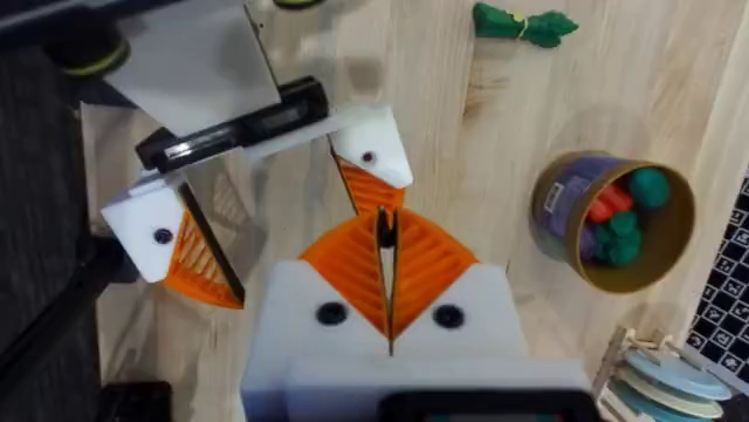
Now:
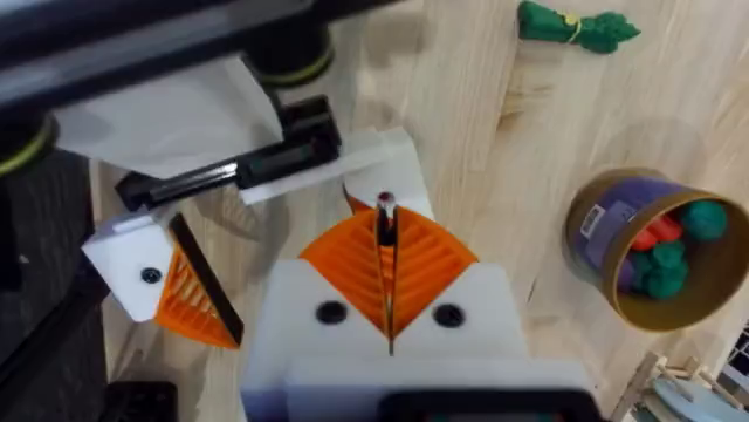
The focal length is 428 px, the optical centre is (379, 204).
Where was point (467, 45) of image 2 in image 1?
[430, 43]
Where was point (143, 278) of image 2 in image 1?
[156, 239]
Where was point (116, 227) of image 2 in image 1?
[131, 192]
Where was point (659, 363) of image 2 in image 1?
[628, 336]
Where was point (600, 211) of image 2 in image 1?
[560, 187]
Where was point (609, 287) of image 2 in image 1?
[572, 252]
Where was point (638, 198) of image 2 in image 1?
[591, 172]
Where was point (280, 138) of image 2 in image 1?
[277, 99]
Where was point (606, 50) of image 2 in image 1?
[552, 45]
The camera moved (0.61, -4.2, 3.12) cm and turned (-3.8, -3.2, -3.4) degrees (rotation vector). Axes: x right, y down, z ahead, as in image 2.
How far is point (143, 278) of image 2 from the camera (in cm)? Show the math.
Same point in image 1: (156, 239)
Lens distortion: small
Corrected for the turn = (156, 239) rotated by (3.8, 3.2, 3.4) degrees = (185, 198)
Disparity in y = 198 - 278 = -80 px
Pixels from centre = 198 - 204 = -6 px
Depth = (focal length * move down - pixels from centre * move ahead) / disparity = (428 * (-4.2) - (-6) * 3.12) / (-80) = (-1797.6 - (-18.72)) / (-80) = -1778.88 / (-80) = 22.2 cm
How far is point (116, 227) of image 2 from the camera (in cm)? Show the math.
Same point in image 1: (131, 192)
Lens distortion: small
Corrected for the turn = (131, 192) rotated by (3.8, 3.2, 3.4) degrees = (163, 151)
Disparity in y = 151 - 227 = -76 px
Pixels from centre = 151 - 204 = -53 px
Depth = (focal length * move down - pixels from centre * move ahead) / disparity = (428 * (-4.2) - (-53) * 3.12) / (-76) = (-1797.6 - (-165.36)) / (-76) = -1632.24 / (-76) = 21.5 cm
